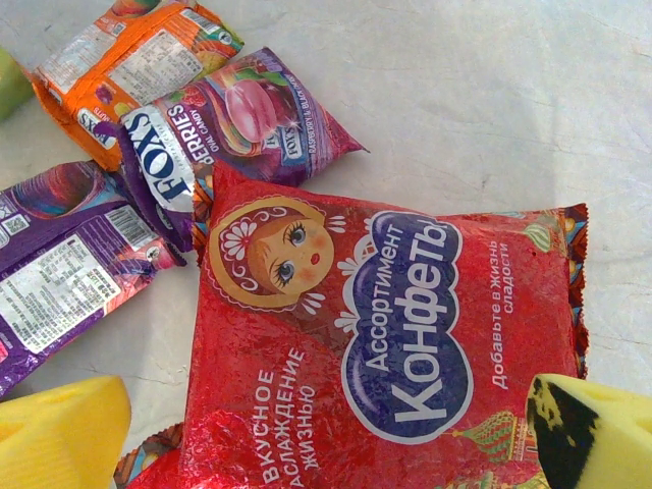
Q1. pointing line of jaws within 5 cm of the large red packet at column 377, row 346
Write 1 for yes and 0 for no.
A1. 0

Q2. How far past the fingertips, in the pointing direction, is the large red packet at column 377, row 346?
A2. 0.082 m.

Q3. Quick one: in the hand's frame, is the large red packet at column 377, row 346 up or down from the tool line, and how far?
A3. Down 0.055 m.

